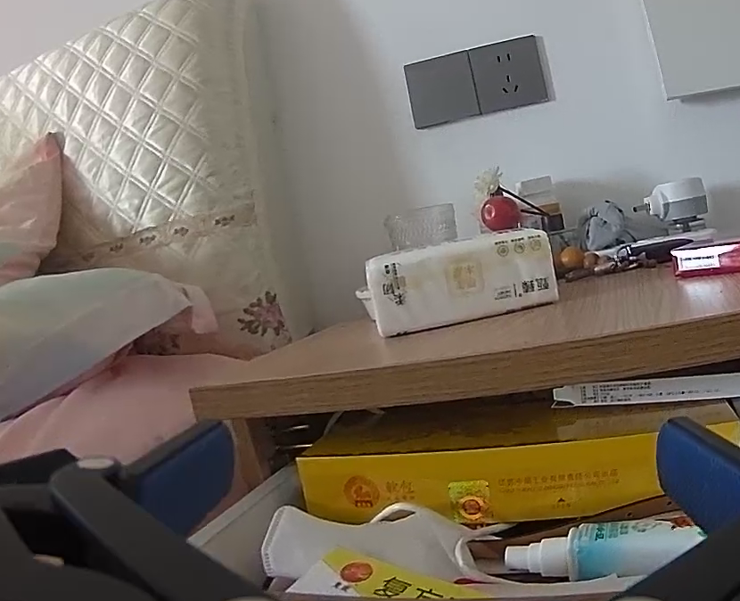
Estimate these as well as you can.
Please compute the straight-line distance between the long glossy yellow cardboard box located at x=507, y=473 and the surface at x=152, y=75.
around 0.678m
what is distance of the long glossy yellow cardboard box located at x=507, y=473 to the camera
around 0.372m
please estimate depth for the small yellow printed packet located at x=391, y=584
around 0.280m
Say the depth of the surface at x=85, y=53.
around 0.841m
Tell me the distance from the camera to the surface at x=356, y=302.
around 0.871m
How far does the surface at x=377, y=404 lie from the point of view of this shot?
around 0.383m
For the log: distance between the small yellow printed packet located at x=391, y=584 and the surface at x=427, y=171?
around 0.615m
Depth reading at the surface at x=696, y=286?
around 0.399m
